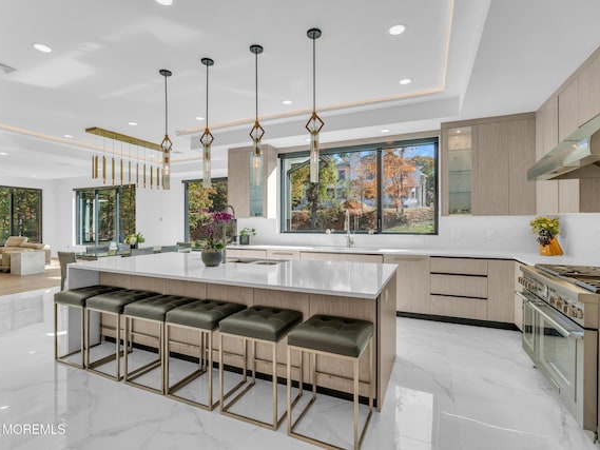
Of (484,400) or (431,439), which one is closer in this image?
(431,439)

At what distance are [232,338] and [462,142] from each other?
140 inches

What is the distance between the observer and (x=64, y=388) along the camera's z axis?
93.9 inches

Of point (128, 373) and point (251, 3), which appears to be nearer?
point (251, 3)

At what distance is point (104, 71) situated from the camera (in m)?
3.11

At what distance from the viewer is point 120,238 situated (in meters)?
9.51

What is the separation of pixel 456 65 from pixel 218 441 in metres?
3.55

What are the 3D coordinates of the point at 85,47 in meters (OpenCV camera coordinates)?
(-1.82, -1.51, 2.68)

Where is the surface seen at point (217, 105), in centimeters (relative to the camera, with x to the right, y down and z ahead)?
(-105, -152, 403)

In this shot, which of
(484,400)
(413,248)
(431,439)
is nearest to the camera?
(431,439)

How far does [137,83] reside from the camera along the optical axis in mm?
3407

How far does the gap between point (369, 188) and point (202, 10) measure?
3465 mm

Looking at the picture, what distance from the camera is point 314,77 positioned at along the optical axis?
299cm

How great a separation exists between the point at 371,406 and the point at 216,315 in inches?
47.4

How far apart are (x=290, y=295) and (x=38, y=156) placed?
693 centimetres

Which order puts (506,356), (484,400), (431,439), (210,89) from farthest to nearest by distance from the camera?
(210,89) → (506,356) → (484,400) → (431,439)

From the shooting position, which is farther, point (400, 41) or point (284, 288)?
point (400, 41)

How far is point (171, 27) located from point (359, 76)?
1.78 m

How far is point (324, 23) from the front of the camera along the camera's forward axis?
237 centimetres

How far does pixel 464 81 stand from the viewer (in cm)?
320

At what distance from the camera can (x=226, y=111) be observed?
4.22 metres

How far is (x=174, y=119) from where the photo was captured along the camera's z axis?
180 inches

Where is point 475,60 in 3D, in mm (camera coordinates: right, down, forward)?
(1393, -1310, 2537)
